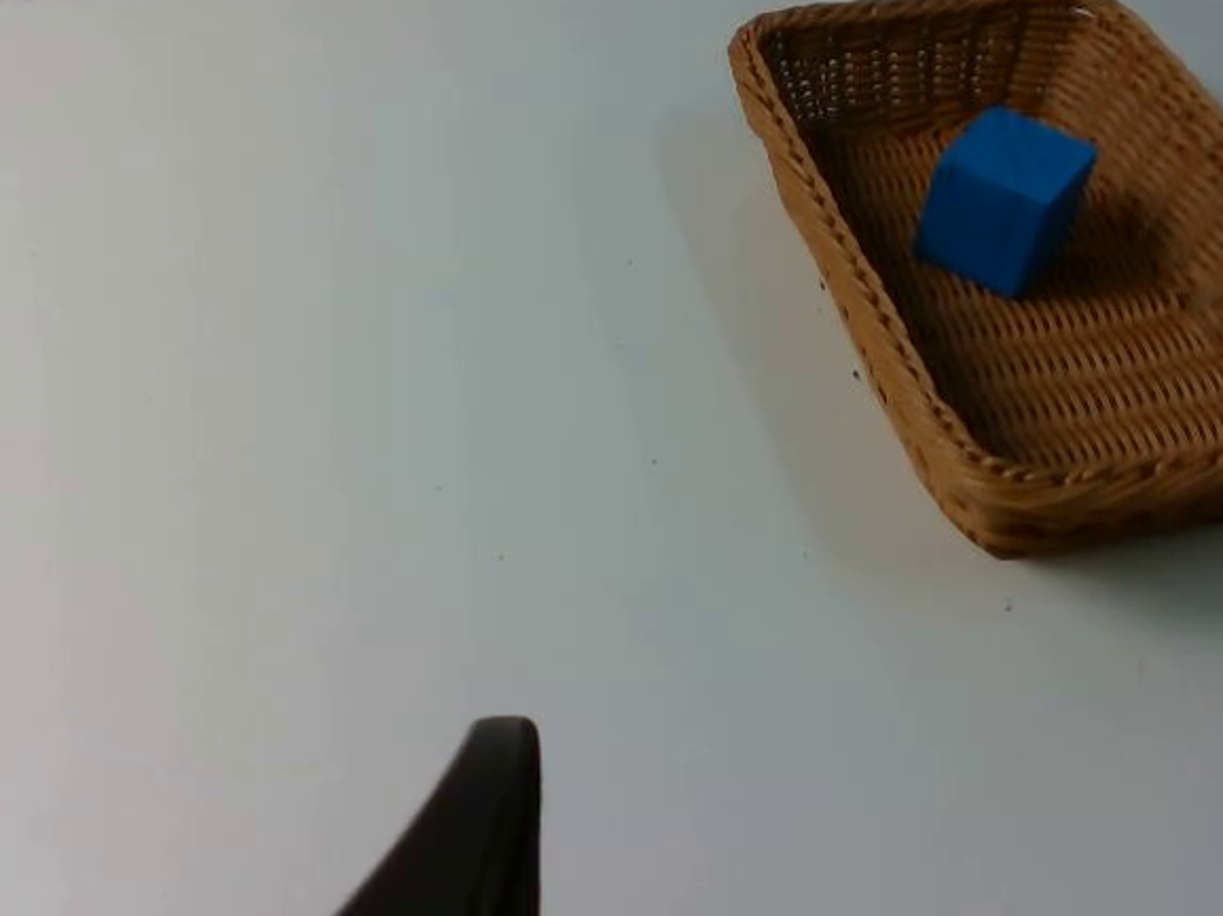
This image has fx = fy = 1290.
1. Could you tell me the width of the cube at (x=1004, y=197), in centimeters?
6.5 centimeters
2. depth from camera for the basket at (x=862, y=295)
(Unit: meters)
0.490 meters
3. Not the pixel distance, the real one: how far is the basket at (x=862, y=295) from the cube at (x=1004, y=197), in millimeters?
93 millimeters
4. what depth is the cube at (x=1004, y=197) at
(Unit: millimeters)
536 millimeters
